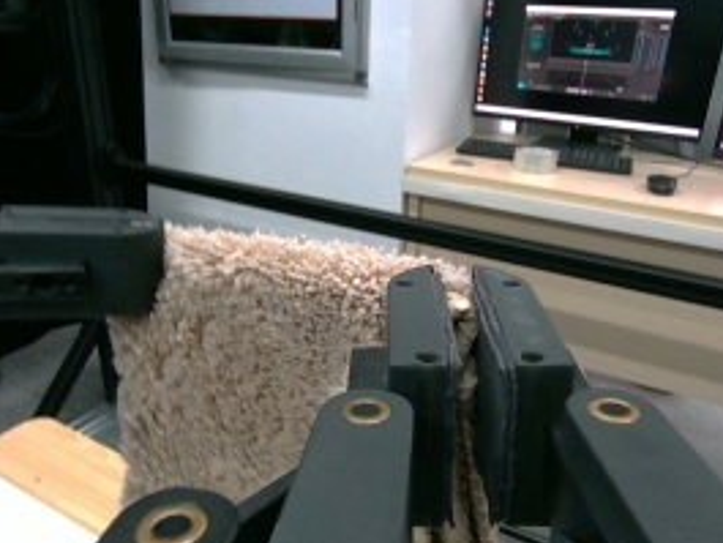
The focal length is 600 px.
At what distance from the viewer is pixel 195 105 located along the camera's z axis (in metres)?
1.619

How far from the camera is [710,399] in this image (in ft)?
4.058

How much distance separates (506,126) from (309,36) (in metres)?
0.682

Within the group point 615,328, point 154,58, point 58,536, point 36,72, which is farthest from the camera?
point 154,58

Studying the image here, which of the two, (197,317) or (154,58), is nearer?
(197,317)

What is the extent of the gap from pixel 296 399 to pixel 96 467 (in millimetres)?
575

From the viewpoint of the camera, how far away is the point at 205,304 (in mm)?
161

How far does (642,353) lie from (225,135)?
1173mm

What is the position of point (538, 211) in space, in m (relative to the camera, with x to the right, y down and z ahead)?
(0.380, -0.128, 1.246)

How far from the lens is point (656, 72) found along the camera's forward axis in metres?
1.417

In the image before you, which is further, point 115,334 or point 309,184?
point 309,184

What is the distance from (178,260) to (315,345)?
1.87 inches

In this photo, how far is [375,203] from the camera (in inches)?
56.87

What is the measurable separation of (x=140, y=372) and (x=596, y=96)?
1.574m

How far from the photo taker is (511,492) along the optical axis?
0.079 meters

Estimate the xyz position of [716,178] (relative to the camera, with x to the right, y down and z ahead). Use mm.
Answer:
(853, -224, 1369)

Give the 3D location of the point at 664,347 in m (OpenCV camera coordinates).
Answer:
(0.665, 0.168, 1.254)

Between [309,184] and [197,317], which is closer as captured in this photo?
[197,317]

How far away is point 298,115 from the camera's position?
147.0cm

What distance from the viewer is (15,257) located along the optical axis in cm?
15.1

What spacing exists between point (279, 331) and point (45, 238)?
6.2 cm

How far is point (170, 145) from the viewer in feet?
5.613

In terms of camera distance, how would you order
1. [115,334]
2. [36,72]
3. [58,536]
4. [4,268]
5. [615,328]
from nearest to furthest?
[4,268] < [115,334] < [58,536] < [615,328] < [36,72]
